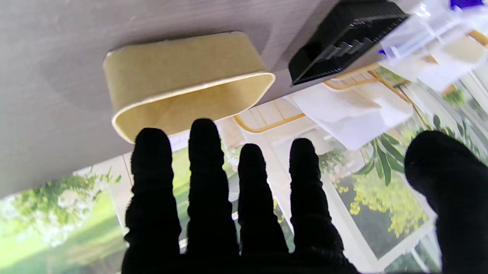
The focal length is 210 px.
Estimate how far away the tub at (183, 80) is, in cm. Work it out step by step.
True size ≈ 14.2 cm
Edges: (111, 98), (265, 67)
Size in pixels = sqrt((265 - 111)^2 + (98 - 67)^2) = 157 px
Distance from the camera = focal length * true size / size in pixels = 210 * 14.2 / 157 = 19.0 cm
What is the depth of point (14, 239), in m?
0.37
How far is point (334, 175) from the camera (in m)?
0.48
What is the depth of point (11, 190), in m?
0.35
